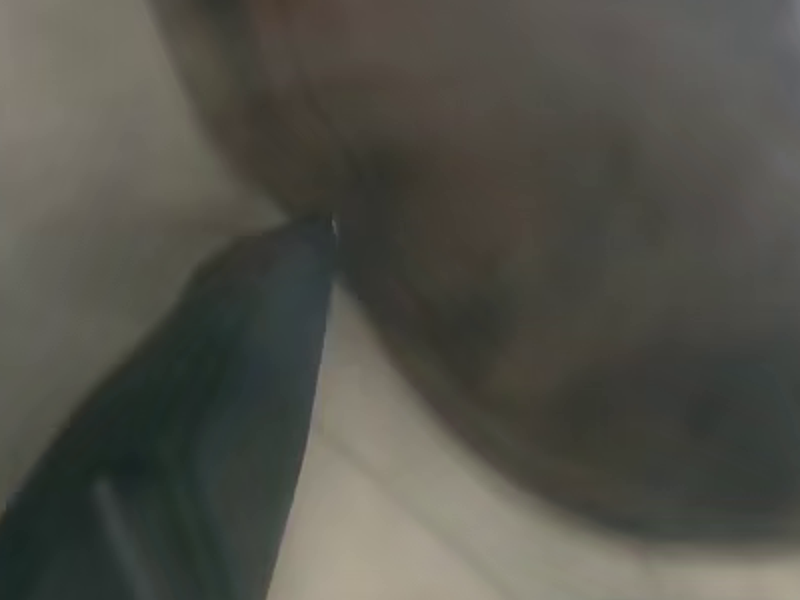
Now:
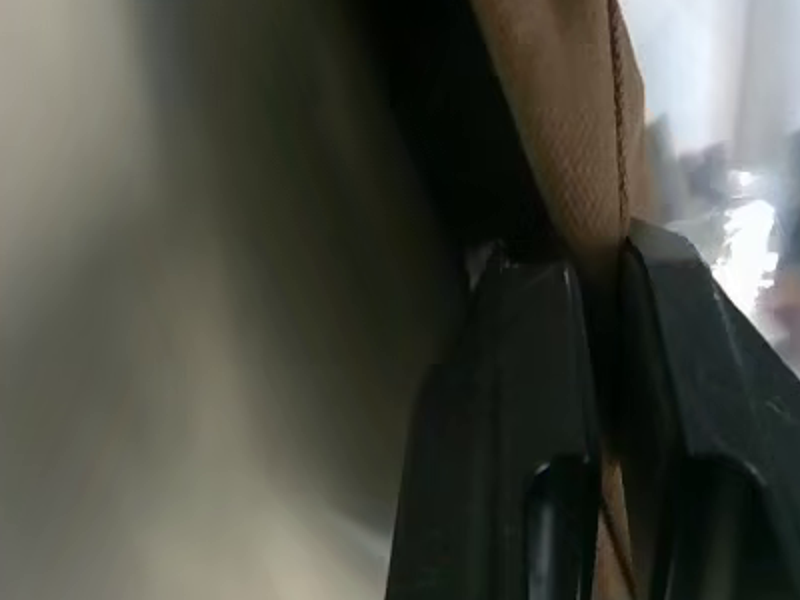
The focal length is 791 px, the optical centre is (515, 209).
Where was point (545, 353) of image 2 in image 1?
moved
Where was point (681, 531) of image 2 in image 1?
on the gripper
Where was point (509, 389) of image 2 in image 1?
moved
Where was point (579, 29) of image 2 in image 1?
moved
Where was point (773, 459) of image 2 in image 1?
on the gripper
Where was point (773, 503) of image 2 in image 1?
on the gripper
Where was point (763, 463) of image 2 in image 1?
on the gripper
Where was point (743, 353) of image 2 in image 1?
on the gripper
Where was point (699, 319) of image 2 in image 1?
on the gripper
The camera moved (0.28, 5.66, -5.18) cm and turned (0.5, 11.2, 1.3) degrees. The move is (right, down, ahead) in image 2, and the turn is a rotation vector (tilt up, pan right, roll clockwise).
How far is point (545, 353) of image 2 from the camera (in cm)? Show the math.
In image 1: it moved, so can't triangulate
Depth by eye ≈ 7.0 cm
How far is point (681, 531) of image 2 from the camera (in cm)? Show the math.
In image 1: it moves with the camera, so can't triangulate
Depth by eye ≈ 6.5 cm
